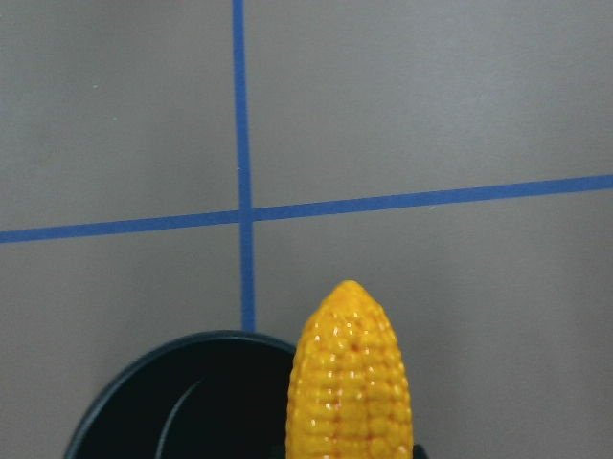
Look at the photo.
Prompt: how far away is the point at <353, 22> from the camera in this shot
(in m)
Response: 0.361m.

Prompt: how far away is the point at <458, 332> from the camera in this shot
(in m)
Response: 0.287m.

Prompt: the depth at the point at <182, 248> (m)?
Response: 0.332m.

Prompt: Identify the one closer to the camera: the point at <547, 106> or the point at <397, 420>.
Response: The point at <397, 420>.

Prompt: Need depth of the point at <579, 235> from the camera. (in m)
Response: 0.292m.

